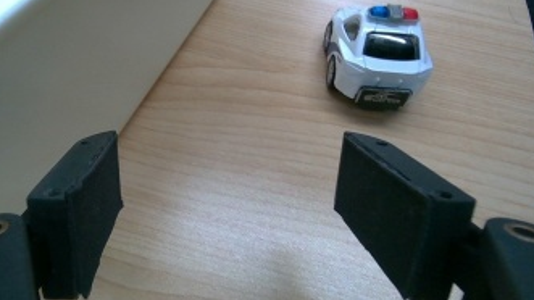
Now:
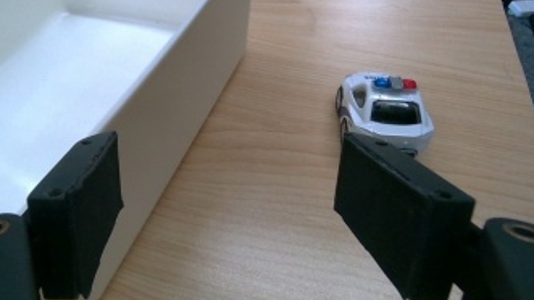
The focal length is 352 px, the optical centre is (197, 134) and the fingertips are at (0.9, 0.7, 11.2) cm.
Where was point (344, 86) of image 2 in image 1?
[334, 20]
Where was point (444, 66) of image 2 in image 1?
[444, 7]
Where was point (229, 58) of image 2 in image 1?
out of view
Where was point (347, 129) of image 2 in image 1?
[335, 67]
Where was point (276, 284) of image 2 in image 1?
[245, 234]
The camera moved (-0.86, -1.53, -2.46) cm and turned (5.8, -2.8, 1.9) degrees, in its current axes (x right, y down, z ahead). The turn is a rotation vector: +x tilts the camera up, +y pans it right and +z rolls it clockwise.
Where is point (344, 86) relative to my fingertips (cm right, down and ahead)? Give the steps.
In image 1: (334, 20)
Lens distortion: small
With the camera's turn undone = (334, 20) rotated by (-5.8, 2.8, -1.9) degrees = (347, 52)
Disparity in y = 52 - 86 = -34 px
Pixels from centre = 52 - 134 = -82 px
Depth = (focal length * move down - pixels from centre * move ahead) / disparity = (352 * (-1.53) - (-82) * (-2.46)) / (-34) = (-538.56 - 201.72) / (-34) = -740.28 / (-34) = 21.8 cm
Right of the camera = (x - centre x) * depth / focal length = (344 - 197) * 21.8 / 352 = 9.1 cm
Down from the camera = (y - centre y) * depth / focal length = (86 - 134) * 21.8 / 352 = -3.0 cm
Offset = (right, down, depth) - fingertips = (9.1, -3.0, 21.8) - (0.9, 0.7, 11.2) = (8.2, -3.7, 10.6) cm
Between the fingers? no
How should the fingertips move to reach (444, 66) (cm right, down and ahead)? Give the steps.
In image 1: (444, 7)
Lens distortion: small
With the camera's turn undone = (444, 7) rotated by (-5.8, 2.8, -1.9) degrees = (458, 34)
Disparity in y = 34 - 66 = -32 px
Pixels from centre = 34 - 134 = -100 px
Depth = (focal length * move down - pixels from centre * move ahead) / disparity = (352 * (-1.53) - (-100) * (-2.46)) / (-32) = (-538.56 - 246) / (-32) = -784.56 / (-32) = 24.5 cm
Right of the camera ~ 17.4 cm
Down from the camera ~ -4.8 cm
Offset = (right, down, depth) - fingertips = (17.4, -4.8, 24.5) - (0.9, 0.7, 11.2) = (16.5, -5.5, 13.3) cm
Between the fingers? no
